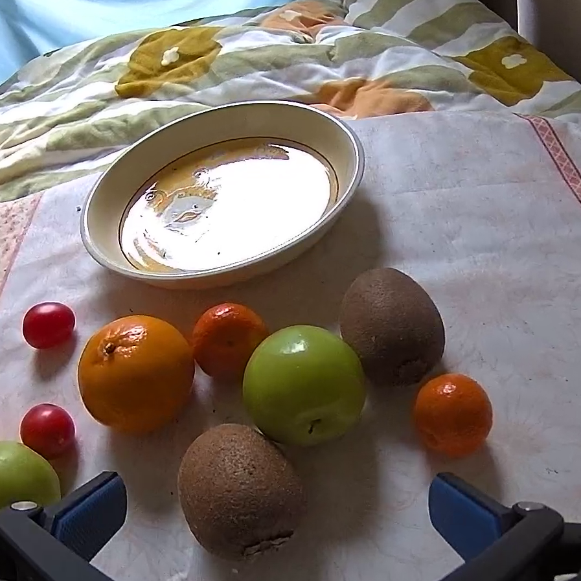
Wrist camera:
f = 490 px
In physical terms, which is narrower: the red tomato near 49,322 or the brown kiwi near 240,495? red tomato
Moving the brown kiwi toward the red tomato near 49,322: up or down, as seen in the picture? up
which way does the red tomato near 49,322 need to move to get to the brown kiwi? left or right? right
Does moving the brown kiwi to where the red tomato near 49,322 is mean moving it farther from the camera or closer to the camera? farther
